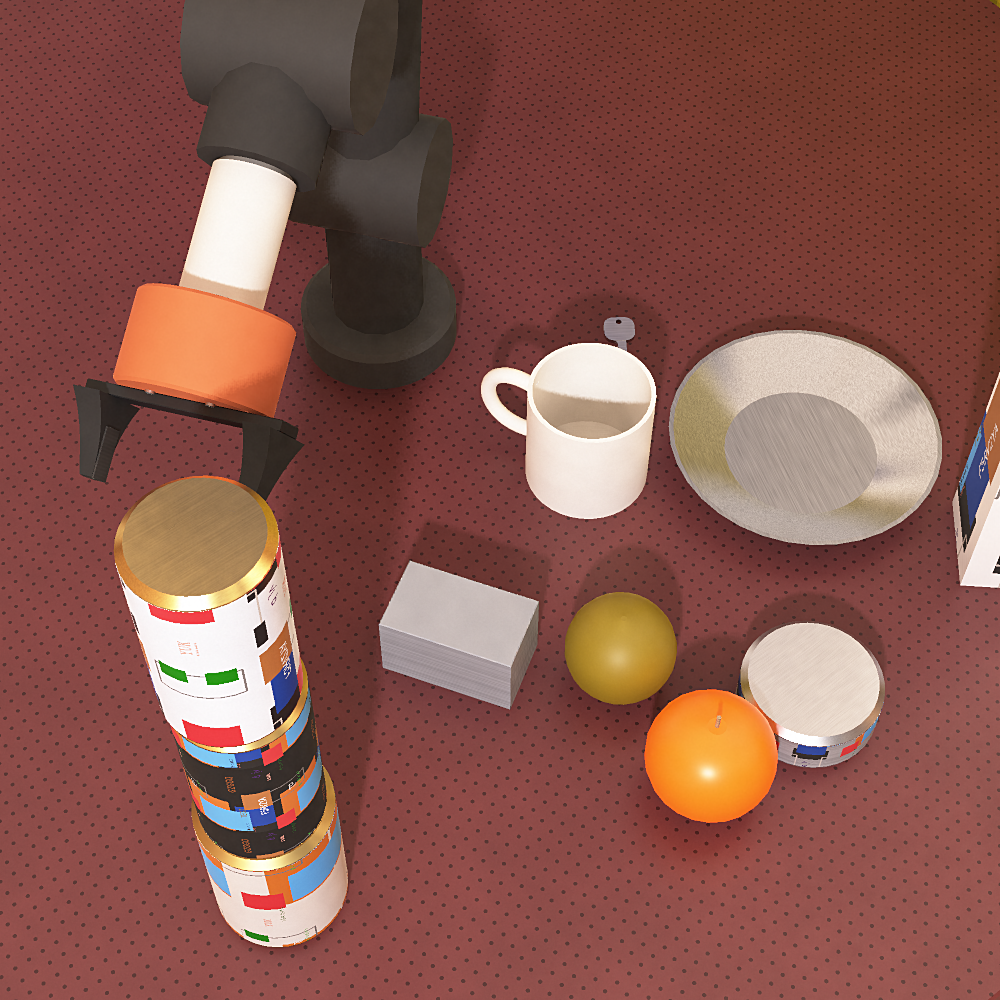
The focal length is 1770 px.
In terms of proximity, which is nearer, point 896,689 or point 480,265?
point 896,689

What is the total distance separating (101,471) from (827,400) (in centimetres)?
52.9

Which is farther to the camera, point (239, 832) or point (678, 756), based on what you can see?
point (678, 756)

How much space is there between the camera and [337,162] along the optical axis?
107.3cm

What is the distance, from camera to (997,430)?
1.04 metres

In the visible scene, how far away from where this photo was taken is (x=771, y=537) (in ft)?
3.64

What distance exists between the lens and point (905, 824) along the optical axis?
3.349ft

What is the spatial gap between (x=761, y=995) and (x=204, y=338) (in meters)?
0.46

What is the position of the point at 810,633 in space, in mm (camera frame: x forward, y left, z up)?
(1055, -185, -80)

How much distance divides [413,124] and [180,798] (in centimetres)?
42.6

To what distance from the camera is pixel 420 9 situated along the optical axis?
1.03m

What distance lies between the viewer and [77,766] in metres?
1.04

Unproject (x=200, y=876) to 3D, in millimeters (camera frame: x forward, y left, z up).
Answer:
(1000, 170, -213)

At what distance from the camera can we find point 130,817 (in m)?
1.02

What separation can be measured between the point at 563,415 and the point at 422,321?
0.12m

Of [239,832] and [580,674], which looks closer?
[239,832]

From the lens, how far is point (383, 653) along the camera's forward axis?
1.06 metres
